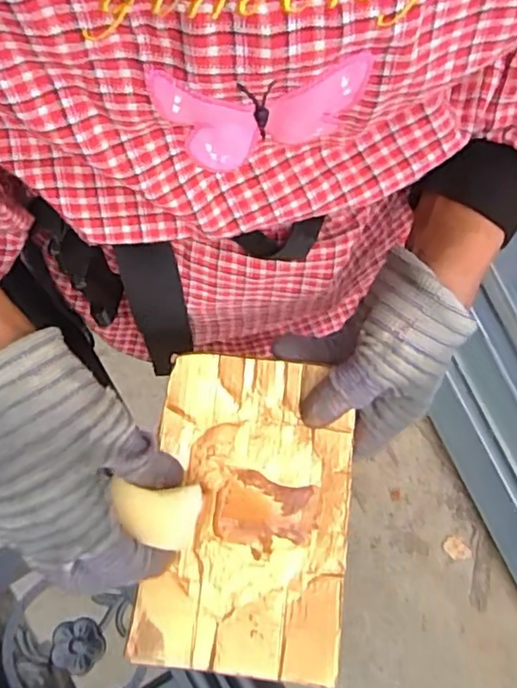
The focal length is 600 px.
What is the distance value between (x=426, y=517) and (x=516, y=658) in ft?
0.918

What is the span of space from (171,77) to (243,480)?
8.67 inches

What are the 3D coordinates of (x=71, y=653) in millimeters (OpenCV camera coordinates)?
(-127, 211, 405)

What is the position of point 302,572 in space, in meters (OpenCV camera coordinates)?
(0.024, 0.124, 0.328)

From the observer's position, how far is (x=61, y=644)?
404mm

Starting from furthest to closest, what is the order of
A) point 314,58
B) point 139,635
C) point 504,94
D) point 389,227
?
point 389,227
point 139,635
point 504,94
point 314,58

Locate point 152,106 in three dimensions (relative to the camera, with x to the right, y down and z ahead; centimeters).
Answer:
(-3.5, -7.9, 20.2)

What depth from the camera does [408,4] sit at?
0.169 meters

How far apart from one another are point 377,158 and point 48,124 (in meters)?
0.134

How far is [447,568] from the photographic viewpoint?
109.5 cm

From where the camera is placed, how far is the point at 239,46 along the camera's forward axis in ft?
0.578

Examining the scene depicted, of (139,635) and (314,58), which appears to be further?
(139,635)

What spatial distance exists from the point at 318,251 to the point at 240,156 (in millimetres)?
94

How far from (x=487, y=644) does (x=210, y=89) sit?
1.154 m

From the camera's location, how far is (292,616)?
0.321 m

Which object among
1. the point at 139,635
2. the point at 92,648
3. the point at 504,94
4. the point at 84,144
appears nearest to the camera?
the point at 84,144

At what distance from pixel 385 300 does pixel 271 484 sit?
0.393 feet

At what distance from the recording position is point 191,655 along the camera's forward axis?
0.313 m

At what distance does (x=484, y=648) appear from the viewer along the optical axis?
1071 mm

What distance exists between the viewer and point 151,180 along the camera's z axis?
23.1 centimetres

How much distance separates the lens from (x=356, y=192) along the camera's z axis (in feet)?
0.856

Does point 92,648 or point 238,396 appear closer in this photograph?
point 238,396

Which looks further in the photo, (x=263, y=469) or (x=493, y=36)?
(x=263, y=469)
